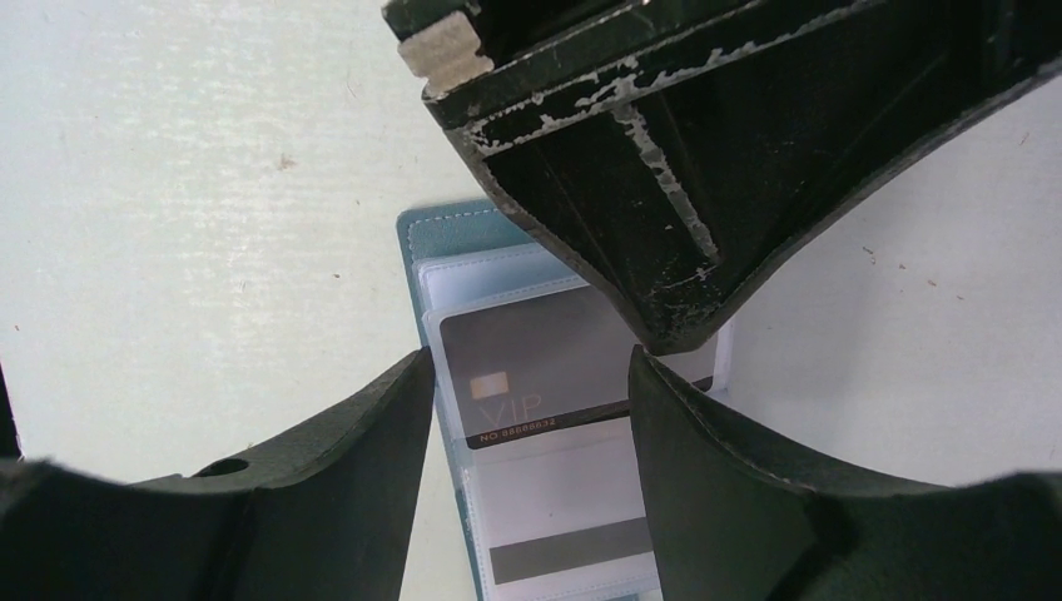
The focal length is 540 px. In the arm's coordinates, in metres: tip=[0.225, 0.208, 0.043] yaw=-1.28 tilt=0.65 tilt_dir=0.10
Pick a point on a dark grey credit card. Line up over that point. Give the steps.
Dark grey credit card: pixel (552, 357)
Spot straight below the gripper: (520, 338)
Error right in the picture ≈ 0.010 m
Error up in the picture ≈ -0.007 m
Picture right, in the arm's axes = (cos(yaw), sin(yaw)) = (cos(-1.28), sin(-1.28)) = (0.287, -0.958)
Picture up, in the arm's axes = (-sin(yaw), cos(yaw)) = (0.958, 0.287)
Move = error right * picture right + error up * picture up = 0.010 * (0.287, -0.958) + (-0.007) * (0.958, 0.287) = (-0.004, -0.012) m
Goal = tip + move = (0.225, 0.208) + (-0.004, -0.012) = (0.221, 0.196) m
Length of the move = sqrt((-0.004)^2 + (-0.012)^2) = 0.013 m
Lined up already (within 0.02 m)? 0.013 < 0.02, so yes
